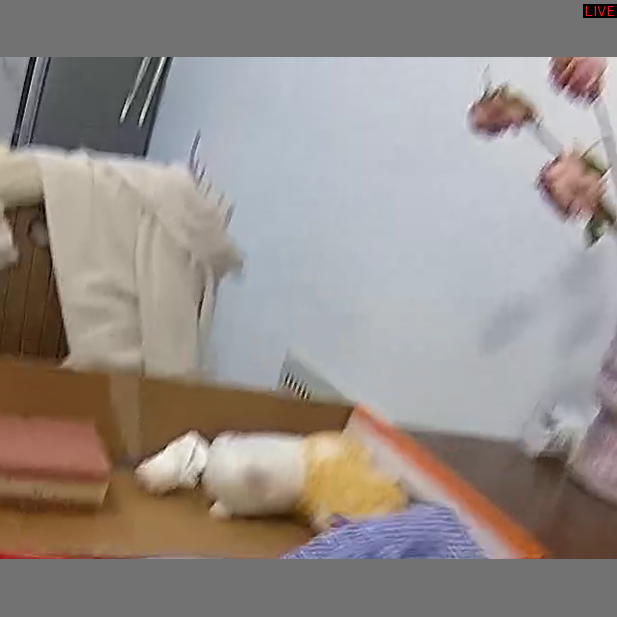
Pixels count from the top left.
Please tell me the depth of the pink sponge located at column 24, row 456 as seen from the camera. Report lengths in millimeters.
About 380 millimeters.
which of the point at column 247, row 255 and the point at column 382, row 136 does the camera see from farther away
The point at column 247, row 255.
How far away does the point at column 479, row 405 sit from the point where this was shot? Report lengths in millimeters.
About 1115 millimeters.
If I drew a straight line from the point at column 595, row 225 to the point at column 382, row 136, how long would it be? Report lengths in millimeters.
About 800 millimeters.
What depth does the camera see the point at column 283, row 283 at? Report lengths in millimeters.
About 1753 millimeters.
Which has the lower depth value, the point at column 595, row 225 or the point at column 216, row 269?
The point at column 595, row 225.
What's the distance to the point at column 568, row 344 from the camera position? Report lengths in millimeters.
About 978 millimeters.
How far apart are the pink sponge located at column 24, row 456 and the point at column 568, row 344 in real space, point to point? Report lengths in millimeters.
About 803 millimeters.
